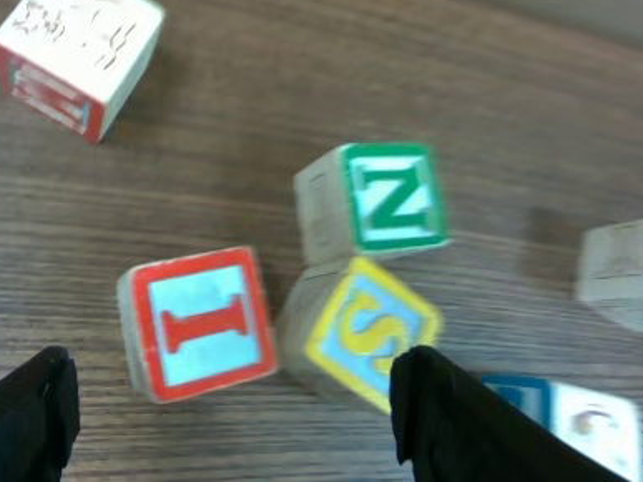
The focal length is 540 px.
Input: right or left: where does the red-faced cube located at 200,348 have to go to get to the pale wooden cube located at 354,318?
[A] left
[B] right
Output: [B] right
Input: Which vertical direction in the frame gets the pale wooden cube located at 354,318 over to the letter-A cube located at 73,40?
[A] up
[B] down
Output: [A] up
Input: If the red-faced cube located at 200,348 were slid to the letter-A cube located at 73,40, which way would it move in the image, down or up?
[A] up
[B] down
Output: [A] up
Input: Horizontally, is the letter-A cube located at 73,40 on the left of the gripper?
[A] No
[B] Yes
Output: [B] Yes
